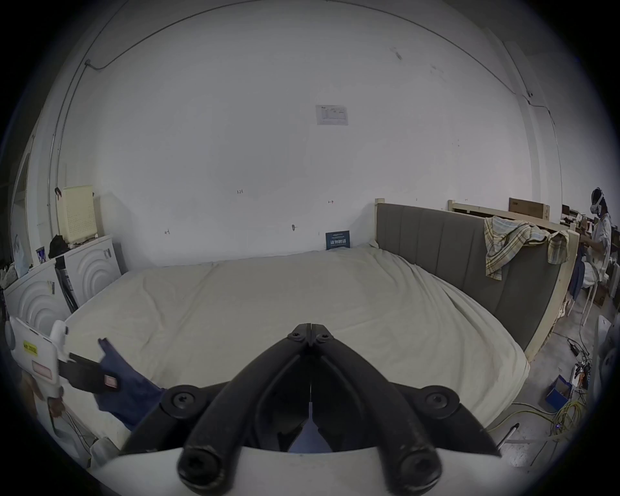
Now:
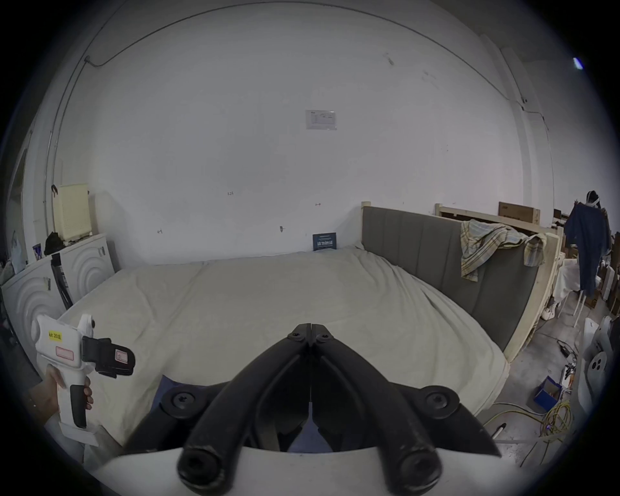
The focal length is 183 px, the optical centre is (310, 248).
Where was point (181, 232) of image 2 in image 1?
[190, 232]
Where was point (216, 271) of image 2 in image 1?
[226, 272]
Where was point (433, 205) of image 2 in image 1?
[446, 202]
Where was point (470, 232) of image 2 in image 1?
[493, 229]
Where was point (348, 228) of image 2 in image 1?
[362, 226]
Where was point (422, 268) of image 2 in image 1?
[442, 267]
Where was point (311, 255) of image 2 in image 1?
[325, 255]
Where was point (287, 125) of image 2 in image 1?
[296, 121]
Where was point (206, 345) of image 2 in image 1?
[218, 352]
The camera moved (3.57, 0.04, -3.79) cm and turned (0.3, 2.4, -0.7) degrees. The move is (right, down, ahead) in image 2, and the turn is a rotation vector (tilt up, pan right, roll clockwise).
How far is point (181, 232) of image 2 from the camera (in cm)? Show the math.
Match in image 1: (190, 232)
Lens distortion: too large to triangulate
Depth by eye ≈ 115.6 cm
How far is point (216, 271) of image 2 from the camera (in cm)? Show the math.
Match in image 1: (226, 272)
Lens distortion: too large to triangulate
Depth by eye ≈ 98.5 cm
